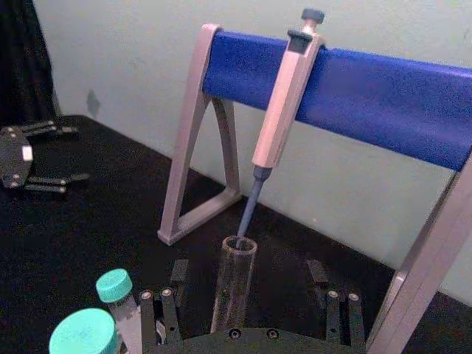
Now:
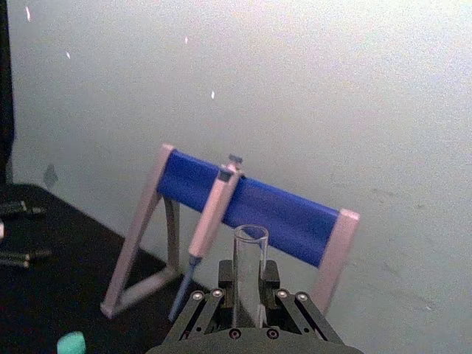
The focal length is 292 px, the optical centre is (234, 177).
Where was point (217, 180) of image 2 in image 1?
[287, 52]
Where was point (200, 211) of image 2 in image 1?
[263, 107]
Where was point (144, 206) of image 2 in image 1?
[189, 112]
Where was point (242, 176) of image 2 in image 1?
[322, 46]
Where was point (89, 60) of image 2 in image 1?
out of view
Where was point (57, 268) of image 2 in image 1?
[110, 194]
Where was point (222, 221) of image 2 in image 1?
[296, 117]
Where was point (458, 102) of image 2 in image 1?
out of view
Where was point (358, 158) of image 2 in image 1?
out of view
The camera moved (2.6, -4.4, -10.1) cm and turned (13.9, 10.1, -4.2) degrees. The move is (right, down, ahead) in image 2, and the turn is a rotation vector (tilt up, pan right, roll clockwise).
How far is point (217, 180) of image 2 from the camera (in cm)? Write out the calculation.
Same point in image 1: (287, 52)
Lens distortion: small
Corrected for the turn = (287, 52) rotated by (-13.9, -10.1, 4.2) degrees = (239, 133)
Disparity in y = 133 − 180 = -47 px
Pixels from centre = 133 − 177 = -44 px
Depth = (focal length × move down − pixels from centre × move ahead) ÷ disparity = (292 × (-4.4) − (-44) × (-10.1)) ÷ (-47) = (-1284.8 − 444.4) ÷ (-47) = -1729.2 ÷ (-47) = 36.8 cm
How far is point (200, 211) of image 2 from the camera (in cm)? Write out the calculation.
Same point in image 1: (263, 107)
Lens distortion: small
Corrected for the turn = (263, 107) rotated by (-13.9, -10.1, 4.2) degrees = (213, 180)
Disparity in y = 180 − 211 = -31 px
Pixels from centre = 180 − 177 = 3 px
Depth = (focal length × move down − pixels from centre × move ahead) ÷ disparity = (292 × (-4.4) − 3 × (-10.1)) ÷ (-31) = (-1284.8 − (-30.3)) ÷ (-31) = -1254.5 ÷ (-31) = 40.5 cm
